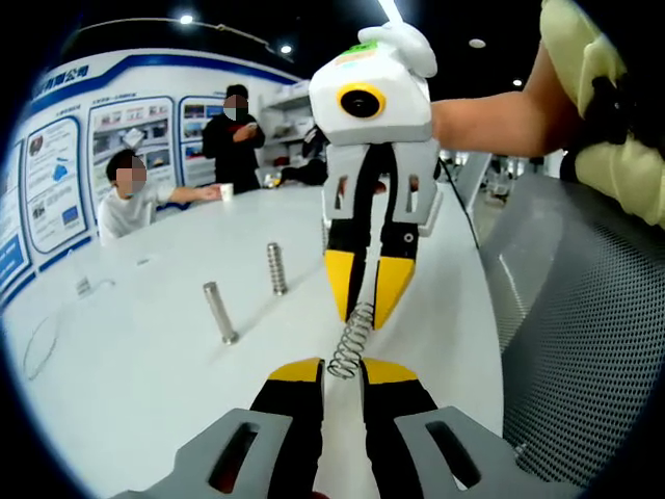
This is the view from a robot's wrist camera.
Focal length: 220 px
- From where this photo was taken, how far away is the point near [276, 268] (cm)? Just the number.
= 22.6
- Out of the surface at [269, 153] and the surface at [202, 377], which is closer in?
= surface at [202, 377]
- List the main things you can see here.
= Grippers, coil spring, metal pins, white table, people, wall posters, grey mesh chair
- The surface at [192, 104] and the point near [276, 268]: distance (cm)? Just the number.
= 250.3
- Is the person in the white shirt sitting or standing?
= Sitting
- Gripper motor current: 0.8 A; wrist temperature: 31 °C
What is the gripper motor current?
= 0.8 A
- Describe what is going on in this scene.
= Two grippers with yellow-tipped jaws meet over a white table, with a metal coil spring between them. Other metal pieces stand on the table, and a bare arm reaches in from the right. In the background, one person sits at the table and another stands near wall posters.
